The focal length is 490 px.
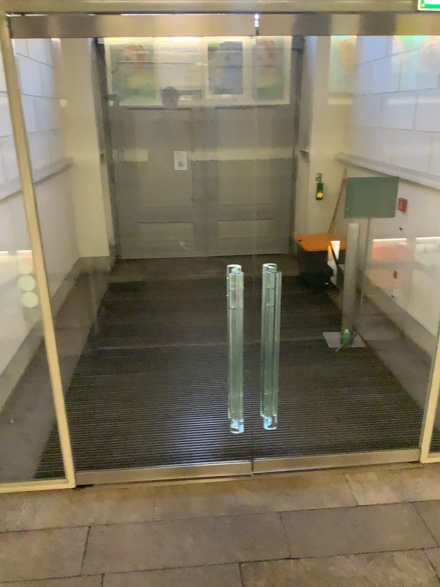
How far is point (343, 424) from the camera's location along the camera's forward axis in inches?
158

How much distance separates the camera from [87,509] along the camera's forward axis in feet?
10.5

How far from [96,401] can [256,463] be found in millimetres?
1642

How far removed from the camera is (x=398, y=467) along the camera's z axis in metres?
3.50

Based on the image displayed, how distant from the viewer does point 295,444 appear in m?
3.77

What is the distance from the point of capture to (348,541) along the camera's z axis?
292 cm

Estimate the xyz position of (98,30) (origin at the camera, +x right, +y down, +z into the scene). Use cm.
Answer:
(-62, -132, 249)

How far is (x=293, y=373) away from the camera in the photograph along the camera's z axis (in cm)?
481

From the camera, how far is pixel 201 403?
4.36 m

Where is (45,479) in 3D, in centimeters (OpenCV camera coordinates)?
(-122, 136, 344)

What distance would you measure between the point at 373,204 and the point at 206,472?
306 centimetres

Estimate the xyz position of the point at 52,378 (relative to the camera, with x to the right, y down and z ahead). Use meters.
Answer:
(-1.05, 0.57, 3.06)

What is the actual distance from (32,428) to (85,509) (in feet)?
3.50

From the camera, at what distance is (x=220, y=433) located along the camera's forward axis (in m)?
3.94

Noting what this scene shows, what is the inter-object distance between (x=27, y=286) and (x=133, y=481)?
233 centimetres

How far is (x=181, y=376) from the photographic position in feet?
15.8

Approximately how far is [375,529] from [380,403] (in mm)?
1437

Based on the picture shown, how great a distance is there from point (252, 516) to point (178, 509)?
48 centimetres
